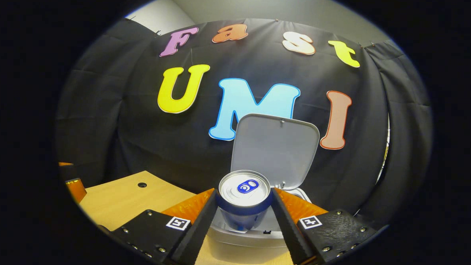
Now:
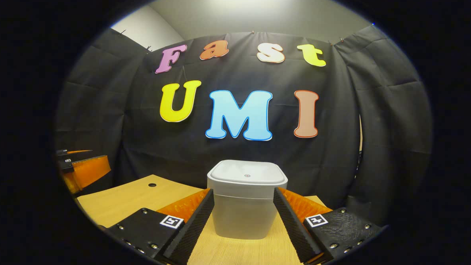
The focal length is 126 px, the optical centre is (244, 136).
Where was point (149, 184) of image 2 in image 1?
[139, 184]
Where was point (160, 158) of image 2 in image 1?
[154, 155]
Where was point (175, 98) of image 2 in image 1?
[177, 84]
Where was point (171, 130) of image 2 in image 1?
[168, 123]
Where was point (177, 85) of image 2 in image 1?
[181, 69]
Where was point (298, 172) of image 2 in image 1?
[314, 188]
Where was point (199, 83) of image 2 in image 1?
[207, 67]
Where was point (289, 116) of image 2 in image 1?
[317, 120]
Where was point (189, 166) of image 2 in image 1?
[186, 168]
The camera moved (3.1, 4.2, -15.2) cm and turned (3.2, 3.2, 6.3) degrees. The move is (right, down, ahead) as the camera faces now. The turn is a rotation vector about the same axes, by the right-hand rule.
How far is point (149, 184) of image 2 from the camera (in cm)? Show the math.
Match in image 1: (139, 184)
Lens distortion: too large to triangulate
Depth by eye ≈ 57.2 cm
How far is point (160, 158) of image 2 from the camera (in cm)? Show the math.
Match in image 1: (154, 155)
Lens distortion: too large to triangulate
Depth by eye ≈ 70.2 cm
